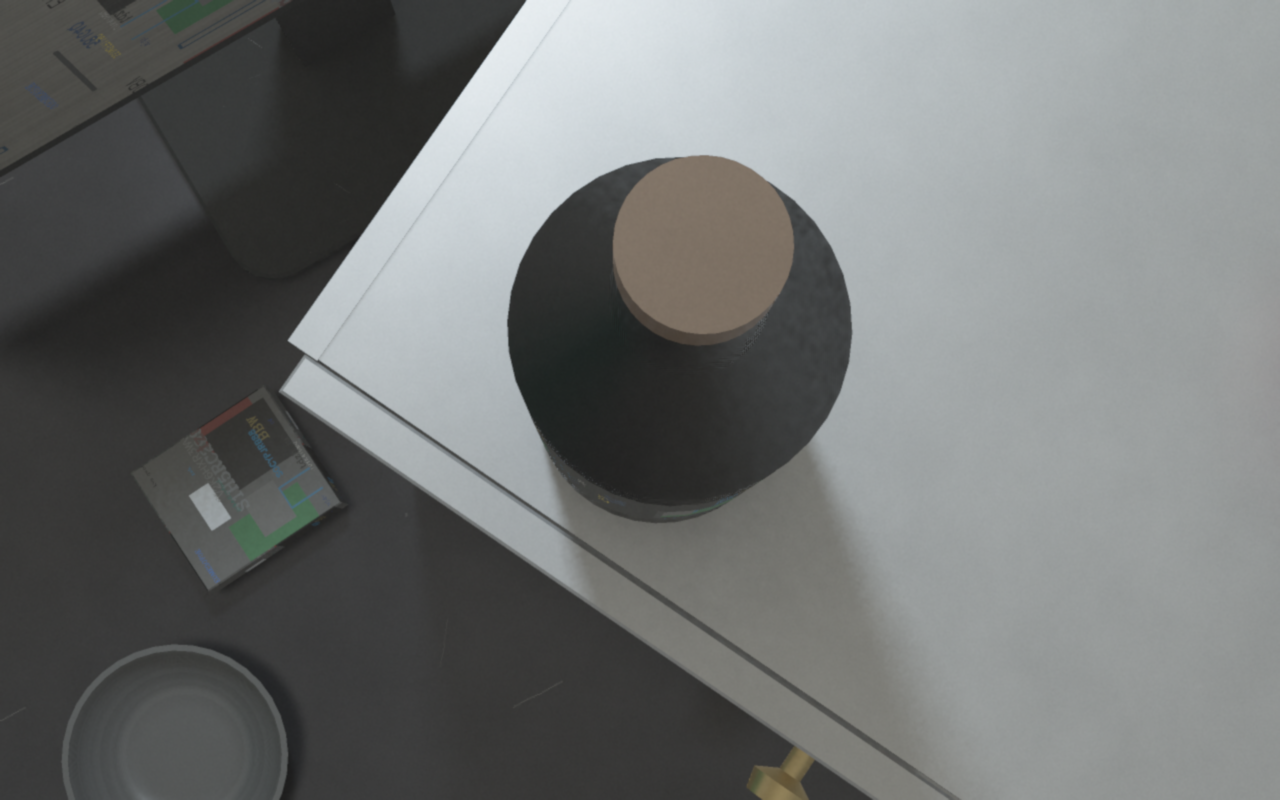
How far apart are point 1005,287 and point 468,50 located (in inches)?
20.29

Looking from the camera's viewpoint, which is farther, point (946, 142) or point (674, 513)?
point (946, 142)

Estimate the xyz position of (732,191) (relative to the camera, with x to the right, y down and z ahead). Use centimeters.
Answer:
(1.5, -3.5, 35.2)

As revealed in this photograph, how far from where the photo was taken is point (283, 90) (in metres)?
1.102

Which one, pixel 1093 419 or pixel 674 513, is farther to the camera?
pixel 1093 419

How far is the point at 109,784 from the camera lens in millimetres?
1070

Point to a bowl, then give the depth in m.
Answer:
(175,731), 1.079 m

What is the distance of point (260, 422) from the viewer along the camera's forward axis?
1070mm

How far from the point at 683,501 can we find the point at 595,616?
2.050 ft

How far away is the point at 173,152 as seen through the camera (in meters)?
1.099

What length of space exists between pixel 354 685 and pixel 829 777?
248 mm

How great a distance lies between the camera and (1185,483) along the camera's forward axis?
0.651 metres

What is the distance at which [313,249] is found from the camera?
3.594 feet

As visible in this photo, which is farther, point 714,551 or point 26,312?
point 26,312

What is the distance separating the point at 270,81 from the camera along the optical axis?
43.42 inches

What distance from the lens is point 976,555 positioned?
64.8 cm

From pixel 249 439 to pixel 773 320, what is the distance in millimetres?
689

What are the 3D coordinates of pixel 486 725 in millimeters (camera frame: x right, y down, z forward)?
(-79, 167, 1086)
